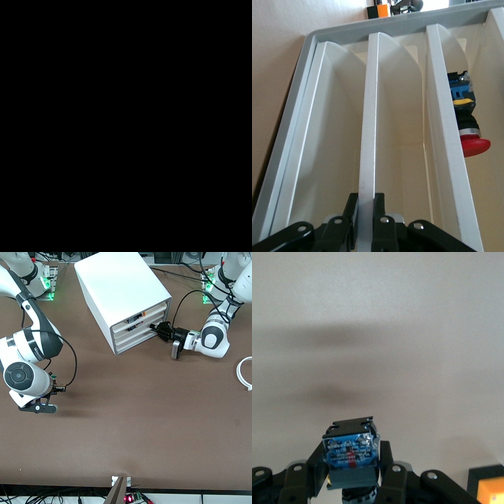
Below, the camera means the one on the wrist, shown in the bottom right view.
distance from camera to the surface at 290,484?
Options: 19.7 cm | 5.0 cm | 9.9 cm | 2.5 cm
9.9 cm

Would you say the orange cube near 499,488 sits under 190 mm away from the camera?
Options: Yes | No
No

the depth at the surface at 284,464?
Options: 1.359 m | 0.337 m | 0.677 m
0.337 m

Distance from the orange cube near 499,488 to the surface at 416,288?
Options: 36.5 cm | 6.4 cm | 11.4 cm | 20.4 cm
36.5 cm

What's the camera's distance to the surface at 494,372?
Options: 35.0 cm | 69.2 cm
35.0 cm

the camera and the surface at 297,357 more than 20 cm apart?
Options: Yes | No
Yes

